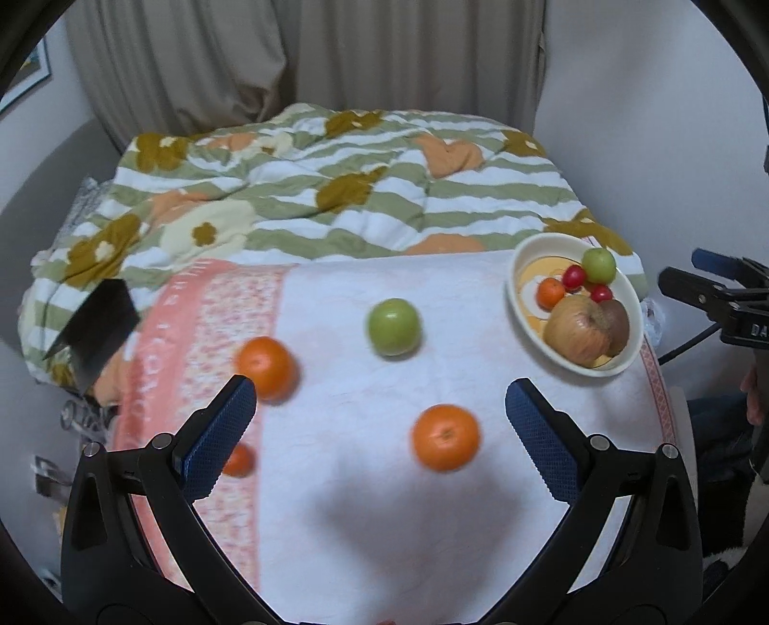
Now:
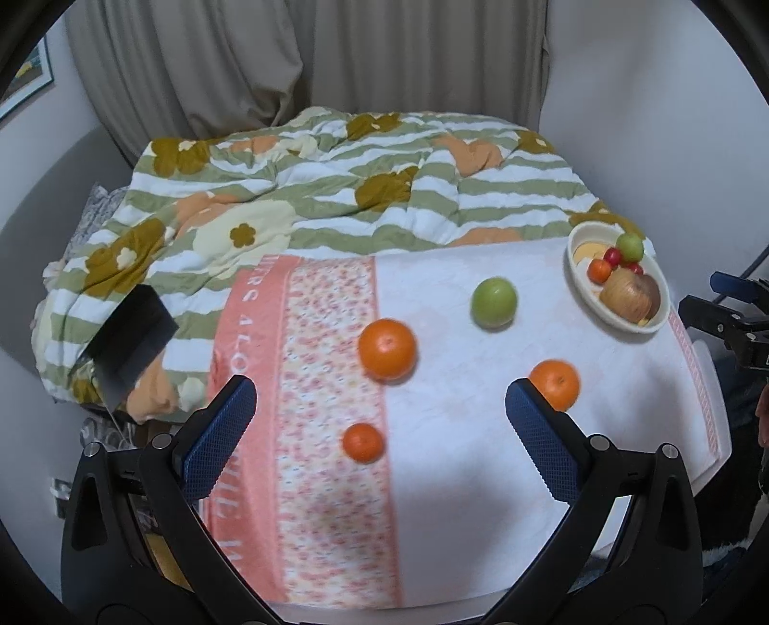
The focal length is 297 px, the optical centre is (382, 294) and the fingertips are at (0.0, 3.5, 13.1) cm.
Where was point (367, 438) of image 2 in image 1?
[239, 452]
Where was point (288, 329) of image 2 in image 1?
[195, 336]
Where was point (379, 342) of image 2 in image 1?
[251, 360]
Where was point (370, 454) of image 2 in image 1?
[239, 468]
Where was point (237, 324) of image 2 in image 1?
[155, 327]
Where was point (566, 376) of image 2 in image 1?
[460, 429]
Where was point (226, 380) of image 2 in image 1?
[141, 378]
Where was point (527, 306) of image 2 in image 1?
[444, 333]
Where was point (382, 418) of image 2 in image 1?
[257, 436]
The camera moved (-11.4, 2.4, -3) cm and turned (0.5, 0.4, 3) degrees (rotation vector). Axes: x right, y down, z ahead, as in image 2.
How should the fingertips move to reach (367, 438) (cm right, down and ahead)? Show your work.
Match in image 1: (239, 452)
Lens distortion: too large to triangulate
Estimated depth ≈ 23.1 cm
Right of the camera ≈ -1.3 cm
Down from the camera ≈ 12.3 cm
From the fingertips = (right, down, depth) − fingertips = (-1.3, 12.3, 23.1) − (0.0, 3.5, 13.1) = (-1.3, 8.8, 10.0) cm
Would closing now pinch that exact spot? no
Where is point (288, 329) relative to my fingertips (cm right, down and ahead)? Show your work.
Match in image 1: (195, 336)
Lens distortion: too large to triangulate
Estimated depth ≈ 32.8 cm
Right of the camera ≈ -10.9 cm
Down from the camera ≈ 4.1 cm
From the fingertips = (right, down, depth) − fingertips = (-10.9, 4.1, 32.8) − (0.0, 3.5, 13.1) = (-10.9, 0.6, 19.7) cm
Would closing now pinch that exact spot? no
